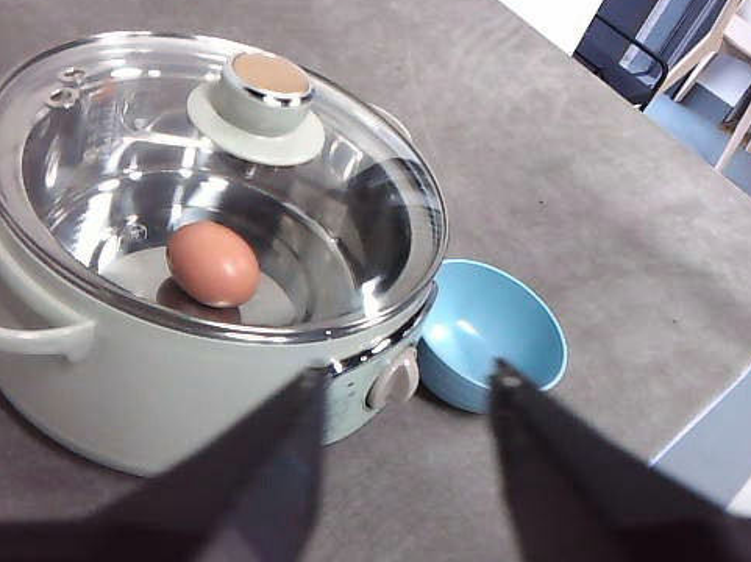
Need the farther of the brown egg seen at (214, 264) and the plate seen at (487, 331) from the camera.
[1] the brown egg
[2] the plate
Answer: 2
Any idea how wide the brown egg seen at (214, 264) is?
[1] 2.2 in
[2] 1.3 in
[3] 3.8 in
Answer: 1
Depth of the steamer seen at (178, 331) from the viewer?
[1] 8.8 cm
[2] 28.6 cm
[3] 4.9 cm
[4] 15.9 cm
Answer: 2
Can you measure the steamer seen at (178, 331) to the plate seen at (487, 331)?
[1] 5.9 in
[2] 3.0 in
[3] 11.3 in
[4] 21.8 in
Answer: 3
